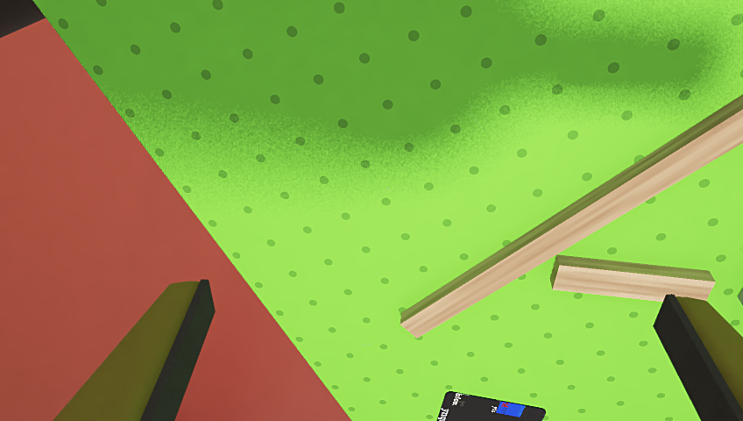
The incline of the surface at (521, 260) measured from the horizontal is 0°.
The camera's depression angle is 56°.
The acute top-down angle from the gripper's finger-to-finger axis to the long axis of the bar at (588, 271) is 2°.
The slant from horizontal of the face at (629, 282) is 0°.
